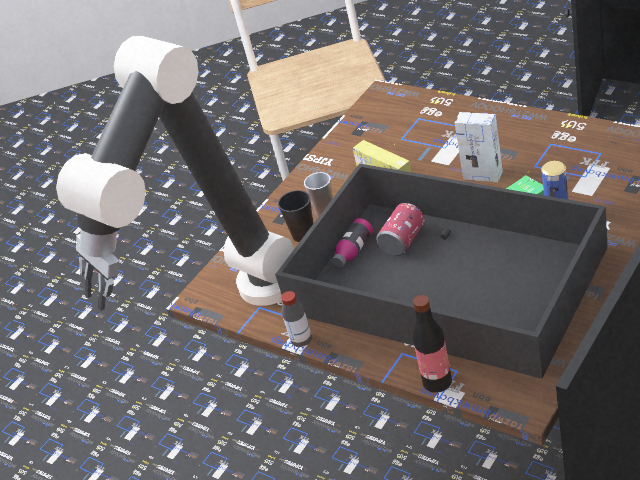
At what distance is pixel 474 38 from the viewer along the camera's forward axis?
4.63 meters

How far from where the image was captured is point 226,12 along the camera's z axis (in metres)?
4.97

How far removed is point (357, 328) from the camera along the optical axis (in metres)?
2.38

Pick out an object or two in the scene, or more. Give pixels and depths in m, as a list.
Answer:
- can (400, 229): 2.501 m
- cup (296, 213): 2.578 m

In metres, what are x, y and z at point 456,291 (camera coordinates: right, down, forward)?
(0.298, 0.112, 2.413)

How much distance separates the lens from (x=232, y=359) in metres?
3.50

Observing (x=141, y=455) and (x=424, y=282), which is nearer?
(x=424, y=282)

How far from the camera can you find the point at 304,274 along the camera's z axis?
2.49 metres

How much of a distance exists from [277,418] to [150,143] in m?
1.66

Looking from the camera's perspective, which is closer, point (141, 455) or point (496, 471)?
point (496, 471)

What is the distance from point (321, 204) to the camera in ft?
8.73

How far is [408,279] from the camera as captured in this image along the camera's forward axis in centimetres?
247.2

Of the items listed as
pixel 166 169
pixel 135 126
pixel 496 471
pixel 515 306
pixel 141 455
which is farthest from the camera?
pixel 166 169

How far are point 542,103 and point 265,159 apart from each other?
1.08m

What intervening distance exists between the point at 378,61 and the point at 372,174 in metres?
2.12

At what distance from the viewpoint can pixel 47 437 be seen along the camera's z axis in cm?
341.5

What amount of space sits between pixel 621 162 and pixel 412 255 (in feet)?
1.84

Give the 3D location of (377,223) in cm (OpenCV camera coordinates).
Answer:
(13.7, -3.9, 264.0)
